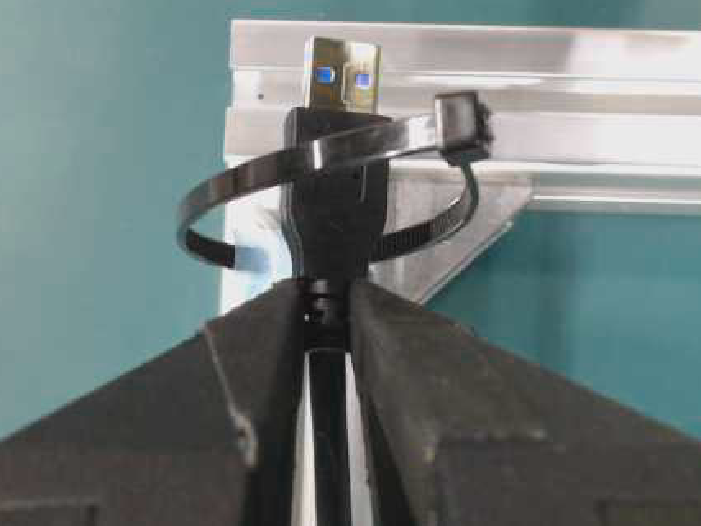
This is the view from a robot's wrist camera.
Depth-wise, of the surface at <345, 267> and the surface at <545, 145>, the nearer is the surface at <345, 267>.
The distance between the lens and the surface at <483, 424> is 88 mm.
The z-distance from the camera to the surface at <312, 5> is 232 mm.
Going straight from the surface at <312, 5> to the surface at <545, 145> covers 66 mm.
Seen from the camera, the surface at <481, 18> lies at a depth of 232 mm.
